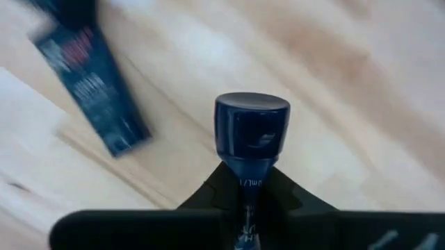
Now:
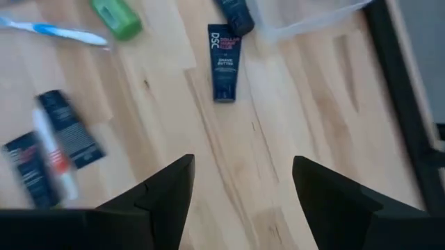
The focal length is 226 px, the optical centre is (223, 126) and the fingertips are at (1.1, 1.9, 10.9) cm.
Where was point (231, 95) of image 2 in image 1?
[136, 134]
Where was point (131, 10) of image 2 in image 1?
out of view
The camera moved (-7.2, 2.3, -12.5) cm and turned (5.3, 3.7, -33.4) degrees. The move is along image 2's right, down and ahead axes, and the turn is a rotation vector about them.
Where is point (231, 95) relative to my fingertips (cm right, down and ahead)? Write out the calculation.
Same point in image 1: (136, 134)
Lens distortion: small
With the camera's turn undone = (136, 134) rotated by (-5.3, -3.7, 33.4) degrees = (124, 100)
Shift in x = 124 − 231 = -107 px
Pixels from centre = 124 − 223 = -99 px
Depth = (focal length × move right − pixels from centre × move ahead) ÷ shift = (226 × (-7.2) − (-99) × (-12.5)) ÷ (-107) = (-1627.2 − 1237.5) ÷ (-107) = -2864.7 ÷ (-107) = 26.8 cm
Right of the camera = (x − centre x) × depth ÷ focal length = (231 − 223) × 26.8 ÷ 226 = 0.9 cm
Down from the camera = (y − centre y) × depth ÷ focal length = (95 − 126) × 26.8 ÷ 226 = -3.7 cm
From the fingertips = (right, down, depth) − fingertips = (0.9, -3.7, 26.8) − (1.1, 1.9, 10.9) = (-0.2, -5.6, 15.9) cm
Between the fingers? no
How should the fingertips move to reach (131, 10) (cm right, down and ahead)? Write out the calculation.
Same point in image 1: out of view, so can't triangulate
Depth ≈ 27.4 cm
Right of the camera = (x − centre x) × depth ÷ focal length = (131 − 223) × 27.4 ÷ 226 = -11.2 cm
Down from the camera = (y − centre y) × depth ÷ focal length = (10 − 126) × 27.4 ÷ 226 = -14.1 cm
From the fingertips = (right, down, depth) − fingertips = (-11.2, -14.1, 27.4) − (1.1, 1.9, 10.9) = (-12.3, -16.0, 16.5) cm
Between the fingers? no
